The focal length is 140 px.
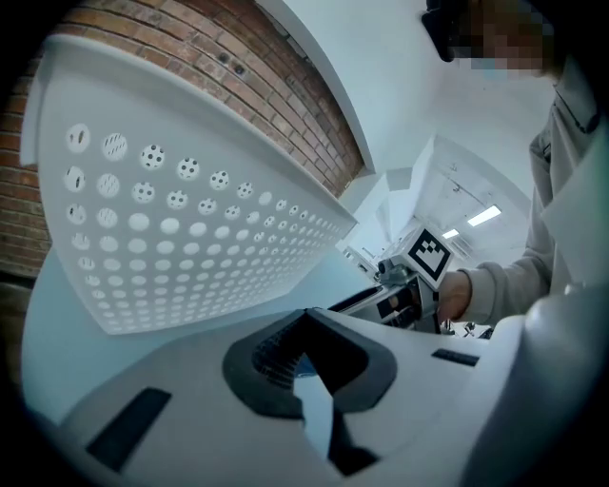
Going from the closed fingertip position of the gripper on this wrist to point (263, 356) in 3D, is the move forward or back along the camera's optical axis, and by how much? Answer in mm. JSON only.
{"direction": "back", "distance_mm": 49}

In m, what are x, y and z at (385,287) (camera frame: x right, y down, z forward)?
(0.115, 0.067, 0.181)

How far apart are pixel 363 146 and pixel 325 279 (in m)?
0.875

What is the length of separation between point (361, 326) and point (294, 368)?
0.058 m

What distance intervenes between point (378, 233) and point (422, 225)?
3578 millimetres

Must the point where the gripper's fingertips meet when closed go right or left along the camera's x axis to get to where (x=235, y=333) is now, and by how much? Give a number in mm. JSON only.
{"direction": "left", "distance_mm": 46}

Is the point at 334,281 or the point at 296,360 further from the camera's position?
the point at 334,281

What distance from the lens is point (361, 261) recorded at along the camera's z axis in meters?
1.621

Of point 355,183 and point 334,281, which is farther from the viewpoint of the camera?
point 355,183

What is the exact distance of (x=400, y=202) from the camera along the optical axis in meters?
2.145

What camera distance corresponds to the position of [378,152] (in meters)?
0.872

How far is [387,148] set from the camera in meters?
0.910

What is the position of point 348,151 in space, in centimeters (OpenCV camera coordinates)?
(31.0, -62.2, 89.1)

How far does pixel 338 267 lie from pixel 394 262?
44.2 centimetres

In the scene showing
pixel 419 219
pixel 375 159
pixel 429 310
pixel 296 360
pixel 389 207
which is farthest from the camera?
pixel 419 219

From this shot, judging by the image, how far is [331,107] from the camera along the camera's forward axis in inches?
23.19

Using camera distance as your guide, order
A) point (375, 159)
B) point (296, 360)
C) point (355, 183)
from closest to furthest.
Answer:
point (296, 360) → point (375, 159) → point (355, 183)

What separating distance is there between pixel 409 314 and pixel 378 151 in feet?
3.586

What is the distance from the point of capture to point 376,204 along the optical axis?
1.311 metres

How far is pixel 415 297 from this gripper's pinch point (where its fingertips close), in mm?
131

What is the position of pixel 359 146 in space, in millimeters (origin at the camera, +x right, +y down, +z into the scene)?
(371, -635, 841)

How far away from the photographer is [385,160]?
0.990m

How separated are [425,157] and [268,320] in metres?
1.642

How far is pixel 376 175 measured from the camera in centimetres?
105.0

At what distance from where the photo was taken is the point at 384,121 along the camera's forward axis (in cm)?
68.7

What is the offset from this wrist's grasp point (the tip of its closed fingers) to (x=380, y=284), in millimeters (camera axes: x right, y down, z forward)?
(115, 19, 102)

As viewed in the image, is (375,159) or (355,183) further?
(355,183)
